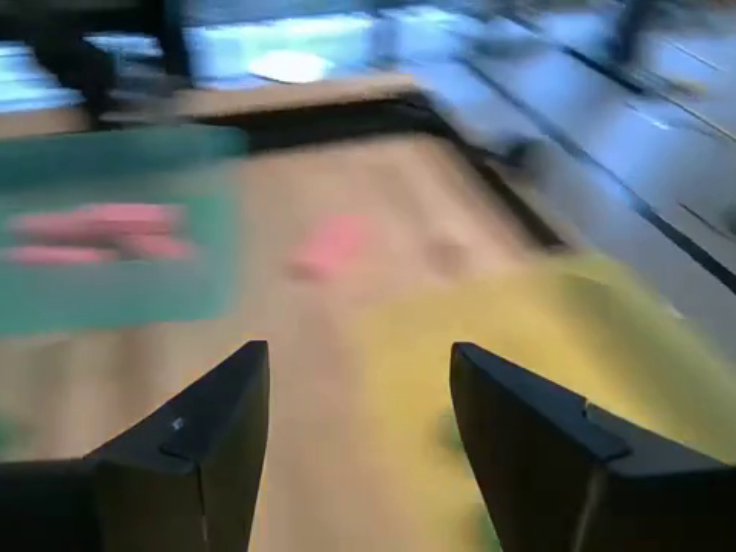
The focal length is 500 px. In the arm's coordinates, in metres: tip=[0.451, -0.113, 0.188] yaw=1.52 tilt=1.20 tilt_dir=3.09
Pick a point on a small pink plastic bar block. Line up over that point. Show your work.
Small pink plastic bar block: at (34, 255)
Where the gripper would land: below the image
Gap right in the image ≈ -0.252 m
Gap up in the image ≈ 0.248 m
Image right, in the arm's axes = (cos(yaw), sin(yaw)) = (cos(1.52), sin(1.52)) = (0.051, 0.999)
Image up, in the arm's axes = (-sin(yaw), cos(yaw)) = (-0.999, 0.051)
Move = gap right * image right + gap up * image up = -0.252 * (0.051, 0.999) + 0.248 * (-0.999, 0.051) = (-0.261, -0.239) m
Target = tip + move = (0.451, -0.113) + (-0.261, -0.239) = (0.190, -0.352) m
Length of the move = sqrt((-0.261)^2 + (-0.239)^2) = 0.354 m
Lined up before the move (within 0.02 m)? 0.354 >= 0.02, so no
